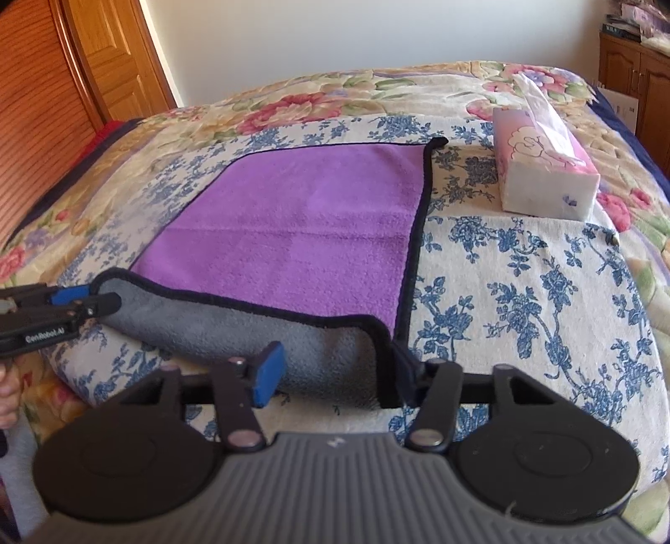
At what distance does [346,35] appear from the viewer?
1189 millimetres

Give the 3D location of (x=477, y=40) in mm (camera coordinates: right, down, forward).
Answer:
(660, -1106, 1041)

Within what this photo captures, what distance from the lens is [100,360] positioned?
0.668 ft

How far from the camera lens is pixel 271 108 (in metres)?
0.665

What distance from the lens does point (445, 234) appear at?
233 millimetres

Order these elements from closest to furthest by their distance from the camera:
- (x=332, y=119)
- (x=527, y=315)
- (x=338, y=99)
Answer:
(x=527, y=315)
(x=332, y=119)
(x=338, y=99)

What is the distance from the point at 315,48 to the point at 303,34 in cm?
10.0

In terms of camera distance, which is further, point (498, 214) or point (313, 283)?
point (498, 214)

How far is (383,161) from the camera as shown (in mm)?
326

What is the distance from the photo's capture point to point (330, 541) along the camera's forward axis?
0.032 m

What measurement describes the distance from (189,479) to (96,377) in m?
0.237

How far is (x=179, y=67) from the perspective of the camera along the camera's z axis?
4.654 feet

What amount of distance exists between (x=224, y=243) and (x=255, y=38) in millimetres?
1614

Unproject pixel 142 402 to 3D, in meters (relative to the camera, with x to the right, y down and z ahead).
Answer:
(-0.055, 0.036, 0.069)

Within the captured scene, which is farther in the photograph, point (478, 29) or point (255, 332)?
point (478, 29)

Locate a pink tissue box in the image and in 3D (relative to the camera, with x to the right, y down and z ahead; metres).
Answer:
(544, 167), at (0.165, -0.085, 0.196)

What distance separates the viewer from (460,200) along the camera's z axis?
264mm

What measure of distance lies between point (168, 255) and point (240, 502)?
0.951 feet
